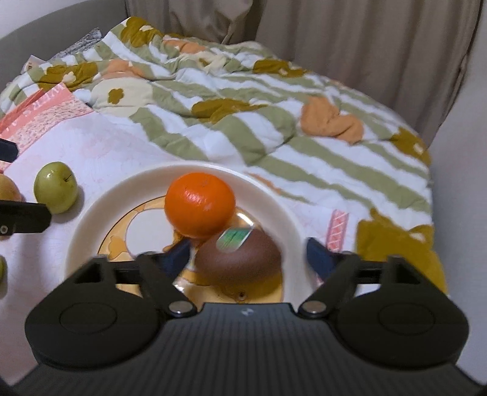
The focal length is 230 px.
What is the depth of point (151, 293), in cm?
6.4
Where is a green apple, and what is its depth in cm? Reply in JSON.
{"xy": [54, 185], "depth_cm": 16.4}
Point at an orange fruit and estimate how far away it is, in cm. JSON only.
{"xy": [200, 201], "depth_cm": 16.9}
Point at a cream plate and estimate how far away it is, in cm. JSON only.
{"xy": [125, 223], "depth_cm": 18.9}
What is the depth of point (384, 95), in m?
0.98
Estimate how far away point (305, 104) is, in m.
0.65
